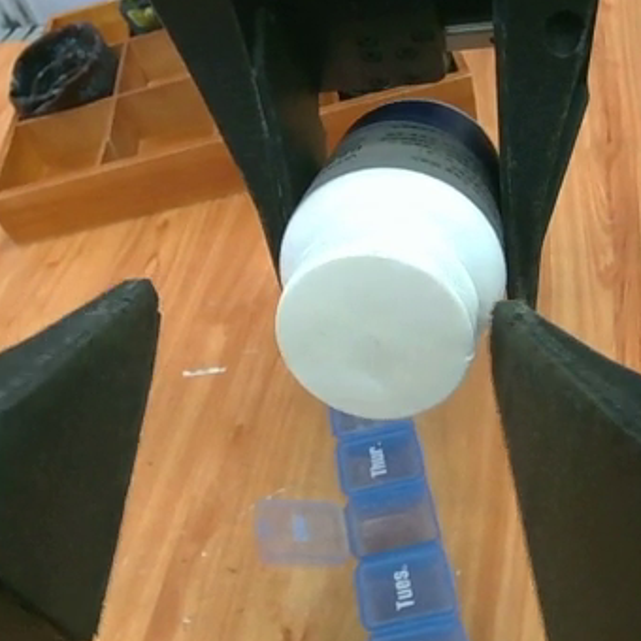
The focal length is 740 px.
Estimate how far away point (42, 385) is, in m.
0.096
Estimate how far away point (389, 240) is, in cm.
13.8
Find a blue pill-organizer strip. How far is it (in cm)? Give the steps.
Position in the image: (402, 577)
Endpoints: (349, 545), (438, 529)
Size in pixels = √((438 - 349)² + (545 - 529)²) = 90 px
True size ≈ 3.9 cm
Distance = focal length × true size / size in pixels = 740 × 3.9 / 90 = 32.1 cm
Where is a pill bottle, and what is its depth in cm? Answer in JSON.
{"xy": [393, 242], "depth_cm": 13.8}
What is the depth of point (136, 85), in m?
0.612
